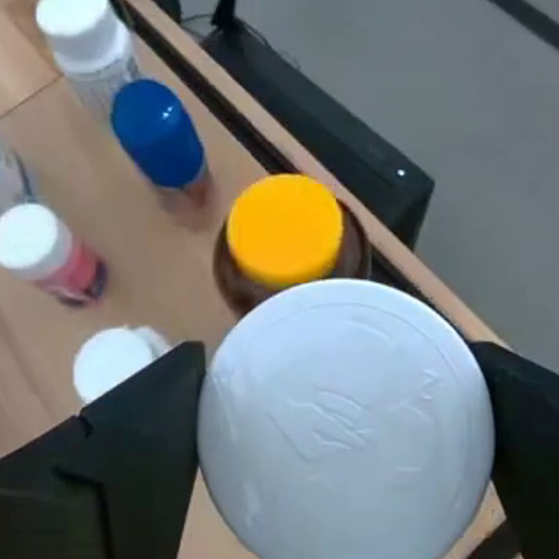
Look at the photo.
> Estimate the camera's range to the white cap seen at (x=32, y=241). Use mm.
Around 305 mm.
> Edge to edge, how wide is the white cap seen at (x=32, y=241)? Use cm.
Around 4.2 cm.
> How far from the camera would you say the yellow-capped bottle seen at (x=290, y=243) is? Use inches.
Around 9.1 in.
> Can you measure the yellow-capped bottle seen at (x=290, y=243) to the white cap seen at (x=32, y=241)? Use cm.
Around 15.6 cm.
